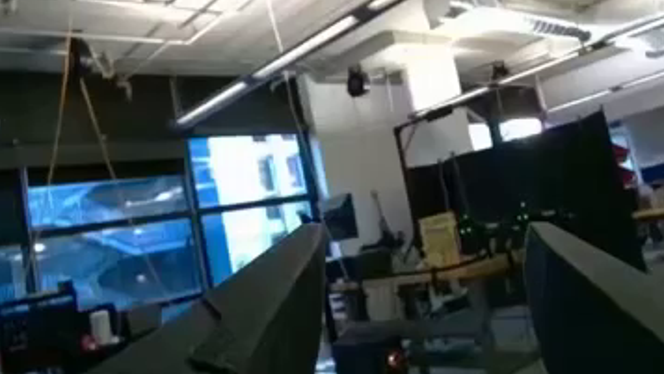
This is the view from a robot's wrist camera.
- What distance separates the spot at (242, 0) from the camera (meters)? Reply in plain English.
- Along the camera's viewing axis, the spot at (242, 0) is 3.919 m out.
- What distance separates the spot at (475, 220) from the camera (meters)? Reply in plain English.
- Along the camera's viewing axis, the spot at (475, 220) is 3.634 m out.
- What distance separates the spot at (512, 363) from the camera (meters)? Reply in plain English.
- Along the camera's viewing axis, the spot at (512, 363) is 3.511 m out.
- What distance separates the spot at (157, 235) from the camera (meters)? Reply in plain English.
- Along the camera's viewing axis, the spot at (157, 235) is 4.787 m out.
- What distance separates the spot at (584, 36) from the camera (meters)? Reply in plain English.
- Along the camera's viewing axis, the spot at (584, 36) is 4.666 m out.
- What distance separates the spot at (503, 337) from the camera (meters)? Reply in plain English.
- Along the camera's viewing axis, the spot at (503, 337) is 3.499 m out.
